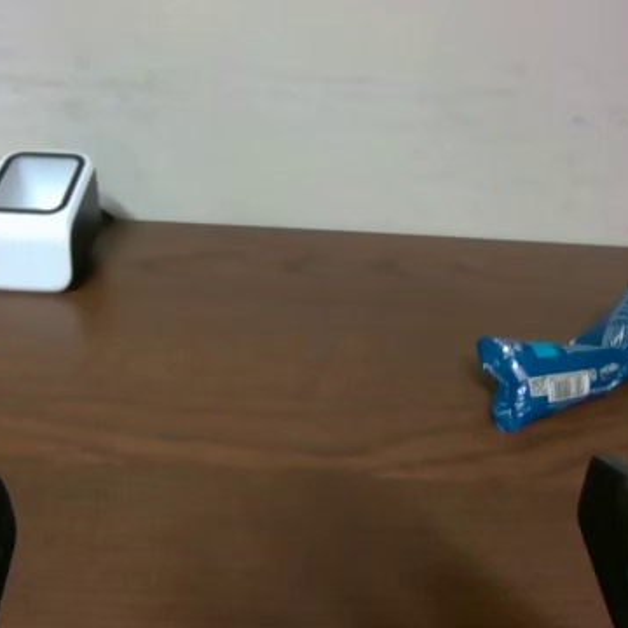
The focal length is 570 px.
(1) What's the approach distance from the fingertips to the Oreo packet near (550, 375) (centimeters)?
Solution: 24.0 cm.
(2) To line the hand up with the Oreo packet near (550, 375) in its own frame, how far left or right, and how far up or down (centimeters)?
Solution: Right: 16.9 cm, down: 11.5 cm.
